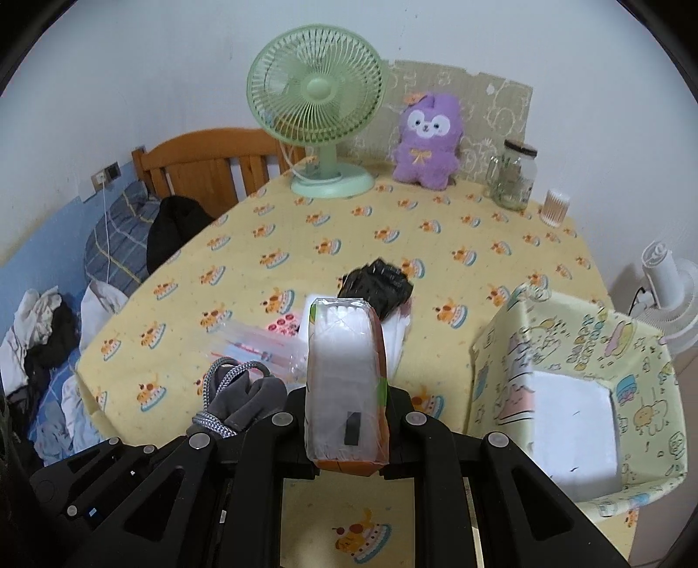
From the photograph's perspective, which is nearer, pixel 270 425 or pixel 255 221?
pixel 270 425

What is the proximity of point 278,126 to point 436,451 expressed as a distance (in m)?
0.445

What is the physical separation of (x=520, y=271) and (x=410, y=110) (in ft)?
1.309

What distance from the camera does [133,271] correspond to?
0.691m

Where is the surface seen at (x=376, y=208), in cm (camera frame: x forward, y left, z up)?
(44.4, -5.0, 15.6)

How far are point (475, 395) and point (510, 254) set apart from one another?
26.0 centimetres

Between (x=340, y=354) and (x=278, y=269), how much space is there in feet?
0.903

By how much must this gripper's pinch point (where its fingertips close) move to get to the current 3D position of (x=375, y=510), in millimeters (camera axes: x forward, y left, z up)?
(19, -19, -113)

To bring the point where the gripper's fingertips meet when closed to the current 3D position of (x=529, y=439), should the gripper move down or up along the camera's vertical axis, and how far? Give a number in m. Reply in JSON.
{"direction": "down", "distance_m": 0.028}

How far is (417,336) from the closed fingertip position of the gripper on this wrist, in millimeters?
144

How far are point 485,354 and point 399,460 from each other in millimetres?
161

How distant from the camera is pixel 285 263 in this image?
13.45 inches

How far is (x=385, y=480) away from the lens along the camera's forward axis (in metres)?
0.164

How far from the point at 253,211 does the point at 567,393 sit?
0.535 m

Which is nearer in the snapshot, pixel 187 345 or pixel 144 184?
pixel 187 345

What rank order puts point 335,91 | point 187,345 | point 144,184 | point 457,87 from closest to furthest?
point 187,345 < point 335,91 < point 457,87 < point 144,184

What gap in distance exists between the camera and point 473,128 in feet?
1.531

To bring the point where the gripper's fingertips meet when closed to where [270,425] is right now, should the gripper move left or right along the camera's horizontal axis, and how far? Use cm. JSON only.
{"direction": "left", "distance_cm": 2.5}

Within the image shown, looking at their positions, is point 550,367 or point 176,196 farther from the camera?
point 176,196

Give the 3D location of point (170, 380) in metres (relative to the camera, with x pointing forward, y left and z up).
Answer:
(0.220, 0.177, -0.082)

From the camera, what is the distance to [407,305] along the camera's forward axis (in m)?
0.252

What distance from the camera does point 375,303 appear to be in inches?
7.44

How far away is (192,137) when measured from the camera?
2.325 feet

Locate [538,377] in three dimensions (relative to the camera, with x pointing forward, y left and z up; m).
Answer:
(0.196, -0.178, -0.072)

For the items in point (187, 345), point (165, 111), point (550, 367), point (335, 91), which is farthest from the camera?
point (165, 111)

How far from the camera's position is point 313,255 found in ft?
1.156

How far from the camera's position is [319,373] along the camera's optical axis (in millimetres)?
77
